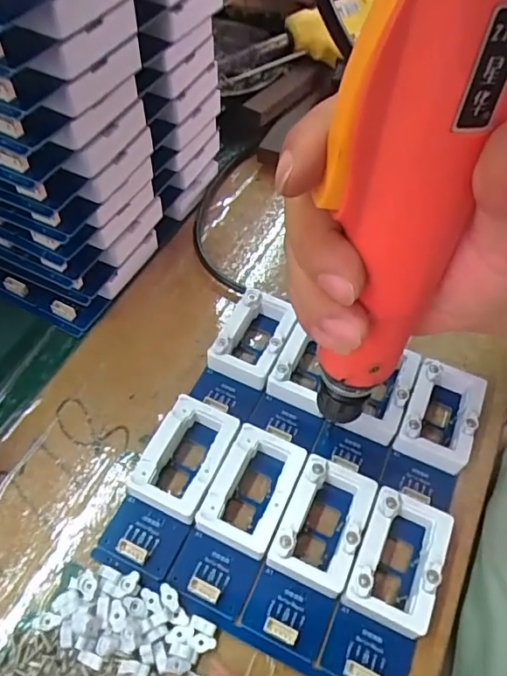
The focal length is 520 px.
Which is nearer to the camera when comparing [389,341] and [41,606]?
[389,341]

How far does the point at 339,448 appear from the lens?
0.31 metres

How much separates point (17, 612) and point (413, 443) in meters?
0.22

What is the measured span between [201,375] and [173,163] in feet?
0.53

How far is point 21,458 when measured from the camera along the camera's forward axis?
0.29 m

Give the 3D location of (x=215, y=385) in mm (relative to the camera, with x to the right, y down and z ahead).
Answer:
(-24, 30, 326)

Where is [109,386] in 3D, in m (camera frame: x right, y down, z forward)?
(-0.090, 0.030, 0.325)

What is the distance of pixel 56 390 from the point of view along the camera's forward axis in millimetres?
320

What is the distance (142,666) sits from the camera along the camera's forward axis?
0.23m

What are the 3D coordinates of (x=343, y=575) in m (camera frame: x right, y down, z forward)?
(0.043, 0.115, 0.253)

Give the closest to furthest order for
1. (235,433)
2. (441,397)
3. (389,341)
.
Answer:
(389,341)
(235,433)
(441,397)

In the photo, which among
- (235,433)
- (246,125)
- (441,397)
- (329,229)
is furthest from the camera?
(246,125)

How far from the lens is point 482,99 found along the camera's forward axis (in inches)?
5.31

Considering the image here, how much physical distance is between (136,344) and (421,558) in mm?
211

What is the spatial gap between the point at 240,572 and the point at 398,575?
3.24 inches

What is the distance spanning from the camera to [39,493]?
0.29m

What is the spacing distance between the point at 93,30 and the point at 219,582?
0.913 feet

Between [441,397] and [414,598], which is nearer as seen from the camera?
[414,598]

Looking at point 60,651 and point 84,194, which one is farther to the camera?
point 84,194

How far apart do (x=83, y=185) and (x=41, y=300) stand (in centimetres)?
9.7

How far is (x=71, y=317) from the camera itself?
1.145 ft

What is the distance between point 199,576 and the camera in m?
0.26

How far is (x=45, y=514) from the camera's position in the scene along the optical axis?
280 millimetres
